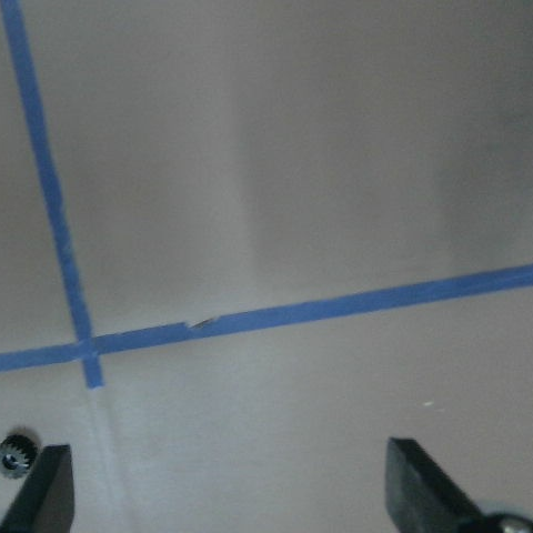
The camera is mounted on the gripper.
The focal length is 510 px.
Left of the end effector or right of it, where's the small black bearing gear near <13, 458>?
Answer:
left
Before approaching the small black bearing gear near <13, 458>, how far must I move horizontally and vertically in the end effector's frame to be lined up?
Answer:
11.0 cm left, then 6.0 cm down
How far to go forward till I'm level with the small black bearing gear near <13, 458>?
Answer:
12.3 cm
